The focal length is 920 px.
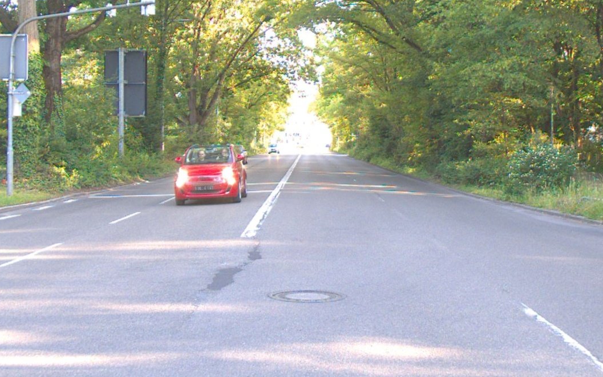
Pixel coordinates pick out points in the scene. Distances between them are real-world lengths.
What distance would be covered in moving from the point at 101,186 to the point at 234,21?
39.1 meters

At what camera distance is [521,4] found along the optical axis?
32.5m

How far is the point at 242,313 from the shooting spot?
26.8ft

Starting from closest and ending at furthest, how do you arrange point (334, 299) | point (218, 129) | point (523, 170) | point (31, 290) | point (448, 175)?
point (334, 299) → point (31, 290) → point (523, 170) → point (448, 175) → point (218, 129)

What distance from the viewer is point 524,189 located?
25.1 meters

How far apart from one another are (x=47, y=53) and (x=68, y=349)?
2828 cm

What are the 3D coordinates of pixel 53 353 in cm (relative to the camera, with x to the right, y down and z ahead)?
(-182, 116, 689)

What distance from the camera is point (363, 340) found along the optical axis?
724 cm

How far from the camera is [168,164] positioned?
54.2m

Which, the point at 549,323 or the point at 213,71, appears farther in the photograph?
the point at 213,71

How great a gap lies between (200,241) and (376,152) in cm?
6206

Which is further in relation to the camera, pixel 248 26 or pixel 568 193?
pixel 248 26

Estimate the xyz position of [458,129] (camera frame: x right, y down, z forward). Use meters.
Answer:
(6.31, -2.24, 36.67)

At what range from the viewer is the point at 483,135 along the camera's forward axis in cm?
3617

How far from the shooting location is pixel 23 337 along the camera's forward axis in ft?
24.6

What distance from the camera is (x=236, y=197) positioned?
2621 cm

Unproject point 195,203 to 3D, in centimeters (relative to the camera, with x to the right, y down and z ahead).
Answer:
(-279, 38, 2435)

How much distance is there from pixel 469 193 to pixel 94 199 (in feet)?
39.5

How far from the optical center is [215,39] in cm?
7161

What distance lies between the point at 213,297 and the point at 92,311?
1236 millimetres

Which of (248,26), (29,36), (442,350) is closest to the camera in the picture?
(442,350)

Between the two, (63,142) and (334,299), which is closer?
(334,299)

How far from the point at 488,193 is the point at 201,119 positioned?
1738 inches
